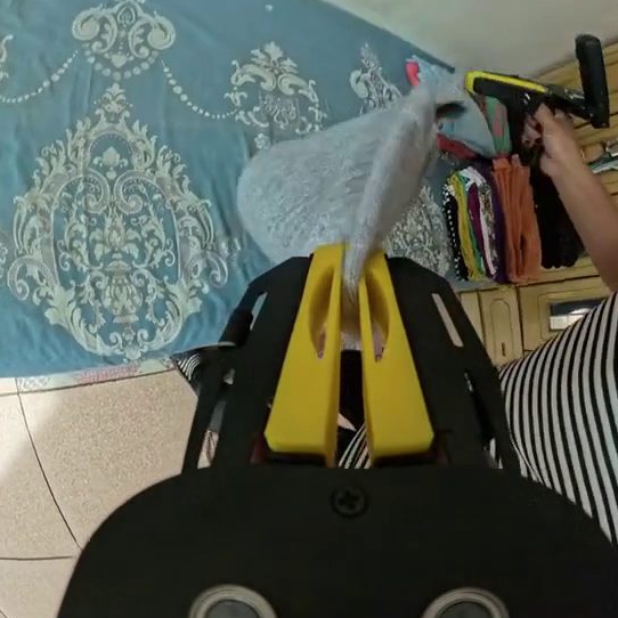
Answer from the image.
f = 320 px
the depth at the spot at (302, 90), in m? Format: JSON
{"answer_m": 1.018}
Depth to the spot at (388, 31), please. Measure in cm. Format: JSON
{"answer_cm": 132.0}
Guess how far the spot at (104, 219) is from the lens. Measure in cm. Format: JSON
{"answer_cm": 72.0}
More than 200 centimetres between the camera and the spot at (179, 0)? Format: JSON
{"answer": false}
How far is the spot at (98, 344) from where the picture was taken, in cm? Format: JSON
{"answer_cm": 71.4}
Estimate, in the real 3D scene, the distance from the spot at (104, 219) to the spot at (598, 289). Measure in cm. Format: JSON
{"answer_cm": 285.5}
